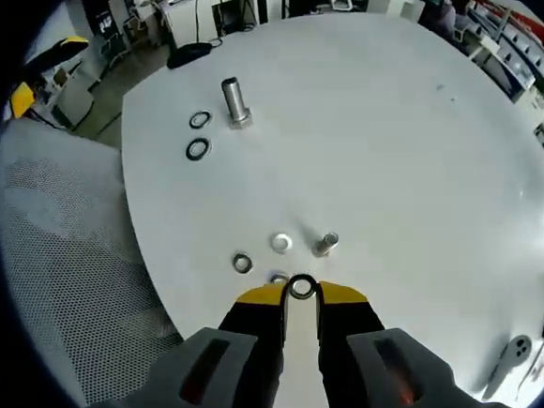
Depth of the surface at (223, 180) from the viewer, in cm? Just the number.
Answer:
21.5
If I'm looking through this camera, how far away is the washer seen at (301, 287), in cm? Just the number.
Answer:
12.1
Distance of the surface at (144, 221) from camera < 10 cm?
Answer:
No.
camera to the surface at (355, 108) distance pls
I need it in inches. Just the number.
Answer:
9.2
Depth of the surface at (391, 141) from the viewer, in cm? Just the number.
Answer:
21.2
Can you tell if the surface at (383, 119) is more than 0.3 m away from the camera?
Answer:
No.
